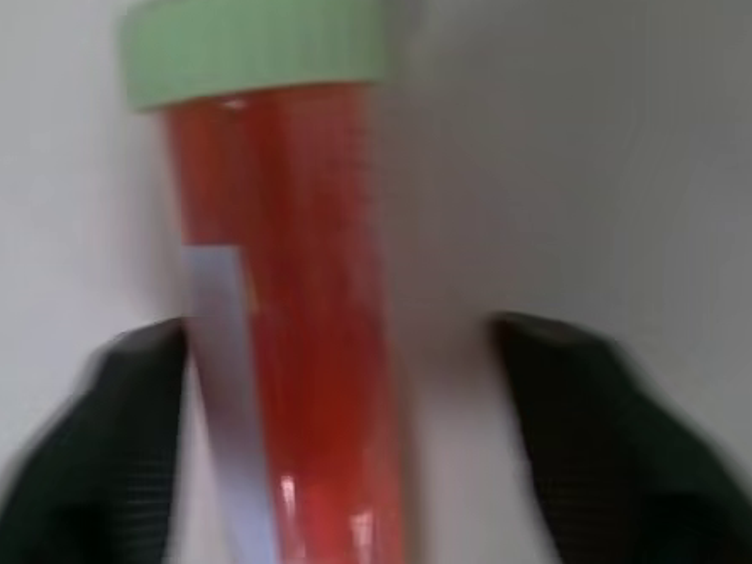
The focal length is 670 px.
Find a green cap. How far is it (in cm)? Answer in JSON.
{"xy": [219, 38], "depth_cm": 7.4}
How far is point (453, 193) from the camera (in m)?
0.100
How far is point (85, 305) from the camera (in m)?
0.110
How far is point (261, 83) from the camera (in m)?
0.075
